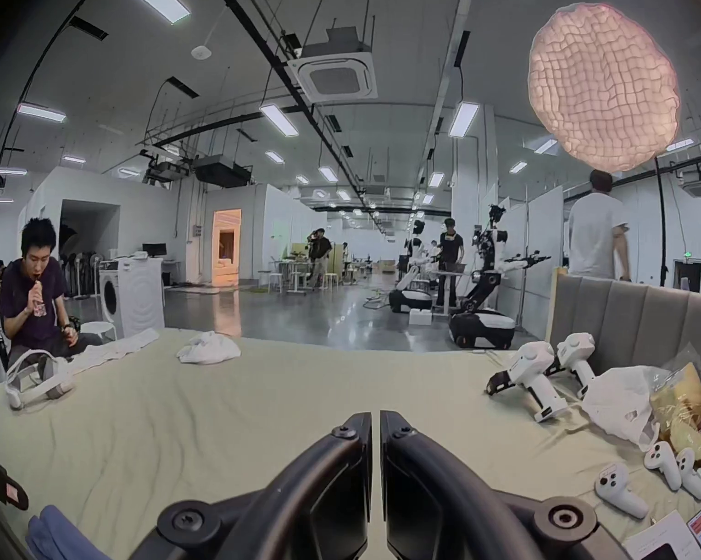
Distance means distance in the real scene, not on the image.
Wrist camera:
distance from the point at (300, 196) to the point at (337, 330) = 581 centimeters
which nearer the point at (356, 304) vs the point at (382, 276) = The point at (356, 304)
d(the point at (515, 155), the point at (345, 80)) = 539 centimeters
the point at (509, 222) camera distance = 352 centimeters
depth diff the point at (300, 196) - the point at (337, 330) = 464 centimeters
the point at (515, 155) camera distance = 566 centimeters
3D dist the point at (509, 222) to the point at (356, 304) = 302 centimeters
